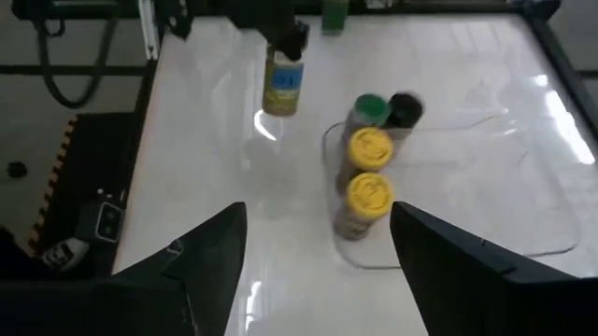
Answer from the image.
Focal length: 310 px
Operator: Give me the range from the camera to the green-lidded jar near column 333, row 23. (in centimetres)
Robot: Approximately 55.8cm
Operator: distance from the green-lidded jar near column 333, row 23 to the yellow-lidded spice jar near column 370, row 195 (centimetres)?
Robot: Approximately 38.1cm
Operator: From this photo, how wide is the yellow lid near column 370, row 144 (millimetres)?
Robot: Approximately 48mm
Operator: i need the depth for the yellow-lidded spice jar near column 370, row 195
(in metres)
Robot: Approximately 0.315m
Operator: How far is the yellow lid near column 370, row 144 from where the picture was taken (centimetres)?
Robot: Approximately 34.2cm
